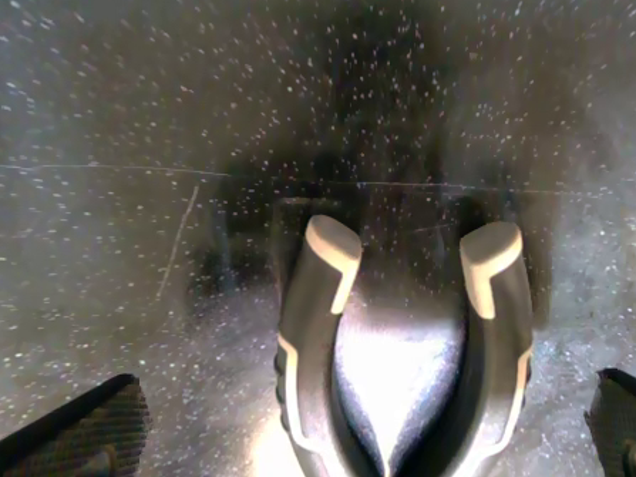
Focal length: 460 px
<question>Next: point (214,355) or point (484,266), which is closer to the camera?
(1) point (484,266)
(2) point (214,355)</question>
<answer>(1)</answer>
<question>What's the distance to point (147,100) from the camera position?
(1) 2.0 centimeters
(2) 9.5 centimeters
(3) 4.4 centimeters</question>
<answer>(2)</answer>
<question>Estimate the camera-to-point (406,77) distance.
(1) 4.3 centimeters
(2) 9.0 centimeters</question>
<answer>(2)</answer>
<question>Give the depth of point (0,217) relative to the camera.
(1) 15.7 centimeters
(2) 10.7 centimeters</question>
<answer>(2)</answer>
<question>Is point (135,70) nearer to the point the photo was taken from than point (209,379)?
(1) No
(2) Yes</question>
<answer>(2)</answer>
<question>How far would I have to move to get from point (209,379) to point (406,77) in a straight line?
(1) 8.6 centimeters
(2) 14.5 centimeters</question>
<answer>(1)</answer>
